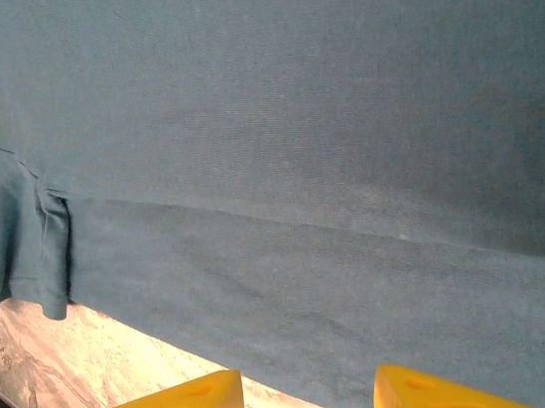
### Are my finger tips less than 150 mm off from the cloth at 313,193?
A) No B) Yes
B

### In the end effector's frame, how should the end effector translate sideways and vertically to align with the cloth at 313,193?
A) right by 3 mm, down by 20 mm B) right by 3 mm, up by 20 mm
B

